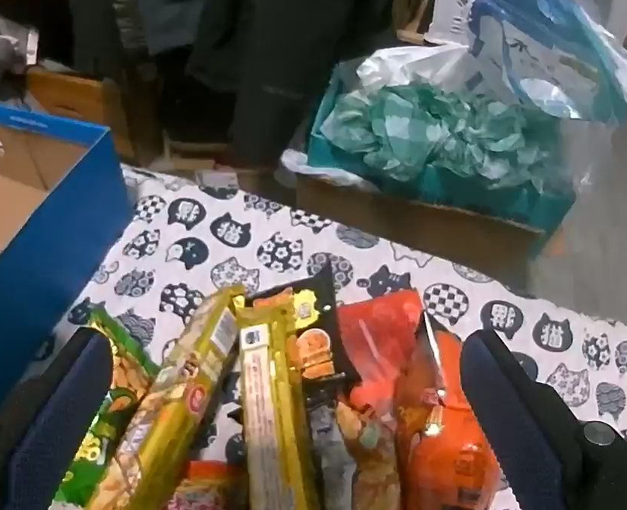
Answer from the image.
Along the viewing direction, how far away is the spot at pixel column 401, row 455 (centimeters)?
In camera coordinates, the spot at pixel column 401, row 455 has a depth of 26.1 centimeters.
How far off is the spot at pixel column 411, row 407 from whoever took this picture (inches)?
From the viewpoint of this photo, the spot at pixel column 411, row 407 is 10.9 inches away.
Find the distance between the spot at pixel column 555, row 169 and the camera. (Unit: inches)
Seen from the camera, the spot at pixel column 555, row 169 lies at a depth of 19.0 inches.
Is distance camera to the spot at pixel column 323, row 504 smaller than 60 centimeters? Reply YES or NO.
YES
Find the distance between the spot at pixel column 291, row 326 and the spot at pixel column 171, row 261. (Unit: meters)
Measured point to point, the spot at pixel column 291, row 326 and the spot at pixel column 171, row 261 are 0.136 meters apart.
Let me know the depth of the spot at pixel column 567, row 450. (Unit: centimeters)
The camera sees the spot at pixel column 567, row 450 at a depth of 6.9 centimeters.
